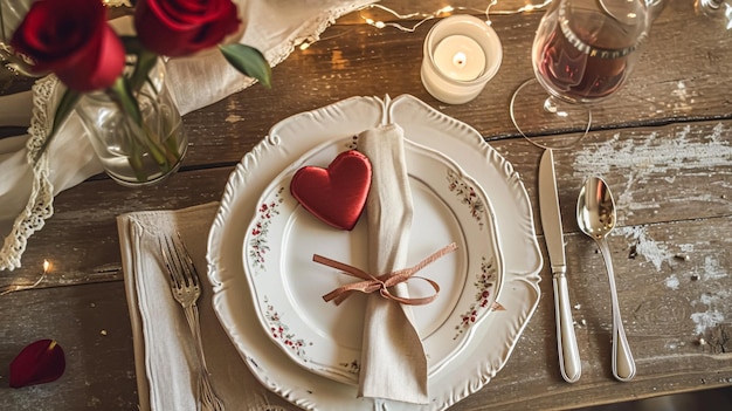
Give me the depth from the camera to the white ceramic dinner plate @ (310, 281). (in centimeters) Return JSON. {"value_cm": 101.3}
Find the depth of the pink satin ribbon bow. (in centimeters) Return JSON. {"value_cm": 99.2}
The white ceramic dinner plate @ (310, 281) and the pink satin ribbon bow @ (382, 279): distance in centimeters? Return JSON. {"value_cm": 7.2}
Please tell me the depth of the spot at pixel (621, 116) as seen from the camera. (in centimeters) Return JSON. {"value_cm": 112.9}
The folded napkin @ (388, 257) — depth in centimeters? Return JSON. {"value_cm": 99.9}
